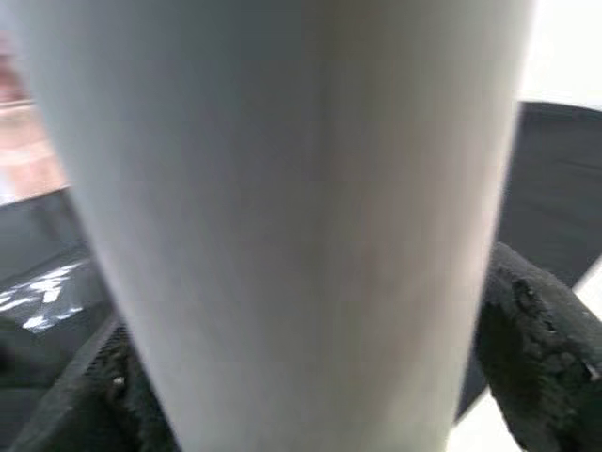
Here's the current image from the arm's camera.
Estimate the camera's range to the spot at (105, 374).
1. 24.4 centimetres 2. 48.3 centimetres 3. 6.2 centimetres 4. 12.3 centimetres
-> 3.
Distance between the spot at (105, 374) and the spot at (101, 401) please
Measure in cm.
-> 0.4 centimetres
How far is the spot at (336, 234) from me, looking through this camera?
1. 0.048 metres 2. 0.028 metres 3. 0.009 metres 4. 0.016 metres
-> 1.
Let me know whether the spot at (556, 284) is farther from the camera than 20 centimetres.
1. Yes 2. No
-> 2.
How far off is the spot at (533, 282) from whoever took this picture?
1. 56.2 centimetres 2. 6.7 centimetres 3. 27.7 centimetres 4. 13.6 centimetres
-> 2.
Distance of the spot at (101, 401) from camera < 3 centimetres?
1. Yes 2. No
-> 2.
